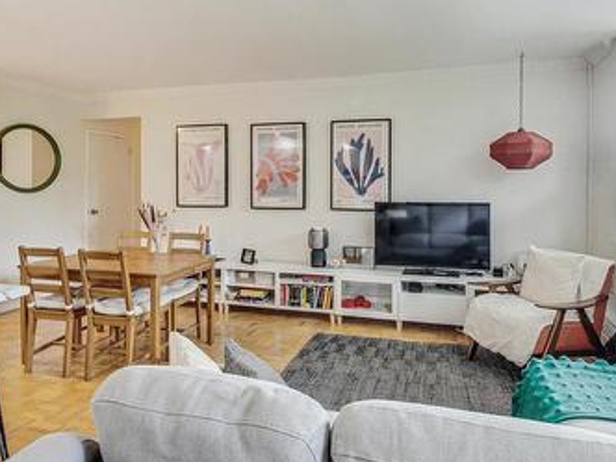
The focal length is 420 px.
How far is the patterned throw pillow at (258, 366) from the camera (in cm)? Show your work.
Endpoints: (222, 369), (286, 383)
Physical span ≈ 18.8 cm
Span in the image = sqrt((286 - 222)^2 + (383 - 369)^2) = 66 px
Depth = focal length * physical span / span in the image = 420 * 18.8 / 66 = 119.6 cm
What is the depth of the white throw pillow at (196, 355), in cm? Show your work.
Endpoints: (168, 358), (219, 365)
Physical span ≈ 14.5 cm
Span in the image = sqrt((219 - 168)^2 + (365 - 358)^2) = 51 px
Depth = focal length * physical span / span in the image = 420 * 14.5 / 51 = 119.4 cm
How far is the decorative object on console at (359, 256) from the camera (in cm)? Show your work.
Endpoints: (341, 254), (373, 256)
Physical span ≈ 30.8 cm
Span in the image = sqrt((373 - 341)^2 + (256 - 254)^2) = 32 px
Depth = focal length * physical span / span in the image = 420 * 30.8 / 32 = 404.2 cm
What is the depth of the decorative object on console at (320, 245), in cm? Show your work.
Endpoints: (319, 227), (319, 267)
Physical span ≈ 39.0 cm
Span in the image = 267 - 227 = 40 px
Depth = focal length * physical span / span in the image = 420 * 39.0 / 40 = 409.5 cm
